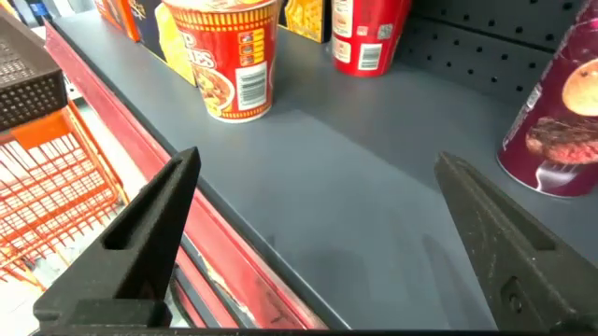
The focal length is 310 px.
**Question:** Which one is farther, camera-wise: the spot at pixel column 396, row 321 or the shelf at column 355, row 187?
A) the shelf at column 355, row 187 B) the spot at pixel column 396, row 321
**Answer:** A

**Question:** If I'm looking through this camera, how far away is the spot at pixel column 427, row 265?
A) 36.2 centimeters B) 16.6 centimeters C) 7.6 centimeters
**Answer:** B

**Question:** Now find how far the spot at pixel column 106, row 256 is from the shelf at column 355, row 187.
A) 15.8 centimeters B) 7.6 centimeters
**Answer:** A

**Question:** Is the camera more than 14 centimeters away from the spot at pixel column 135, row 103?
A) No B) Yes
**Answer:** B

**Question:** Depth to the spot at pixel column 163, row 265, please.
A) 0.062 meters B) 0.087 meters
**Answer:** B

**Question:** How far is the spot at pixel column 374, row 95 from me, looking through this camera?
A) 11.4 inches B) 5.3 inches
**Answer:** A

